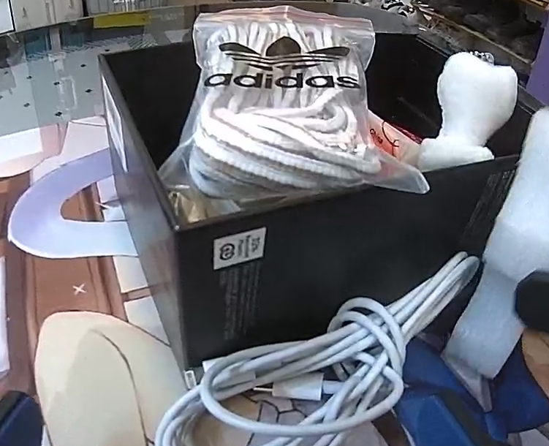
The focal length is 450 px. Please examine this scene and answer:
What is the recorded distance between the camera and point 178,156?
0.392 ft

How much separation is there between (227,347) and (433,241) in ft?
0.237

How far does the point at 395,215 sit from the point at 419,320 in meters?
0.035

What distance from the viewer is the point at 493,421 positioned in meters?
0.145

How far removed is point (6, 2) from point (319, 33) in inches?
69.92

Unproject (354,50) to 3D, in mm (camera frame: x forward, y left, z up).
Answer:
(154, -30, 63)

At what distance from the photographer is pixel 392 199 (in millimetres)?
113

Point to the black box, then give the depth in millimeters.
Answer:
[308,254], 113 millimeters

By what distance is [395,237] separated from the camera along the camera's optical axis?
4.90 inches

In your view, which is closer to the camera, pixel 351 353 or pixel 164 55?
pixel 351 353

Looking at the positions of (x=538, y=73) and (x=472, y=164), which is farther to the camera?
(x=538, y=73)

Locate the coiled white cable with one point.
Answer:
(293, 392)

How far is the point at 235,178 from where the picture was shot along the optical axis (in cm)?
11.8

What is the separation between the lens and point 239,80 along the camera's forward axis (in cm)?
13.1

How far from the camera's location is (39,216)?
0.615 feet

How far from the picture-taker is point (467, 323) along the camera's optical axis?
142 millimetres

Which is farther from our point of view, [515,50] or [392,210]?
[515,50]

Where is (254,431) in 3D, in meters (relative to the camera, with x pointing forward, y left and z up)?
(0.109, 0.004, -0.054)

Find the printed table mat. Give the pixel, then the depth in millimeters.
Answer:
(118,407), 126 millimeters

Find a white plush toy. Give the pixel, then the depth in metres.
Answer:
[468, 107], 0.184 metres

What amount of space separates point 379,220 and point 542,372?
12.2cm
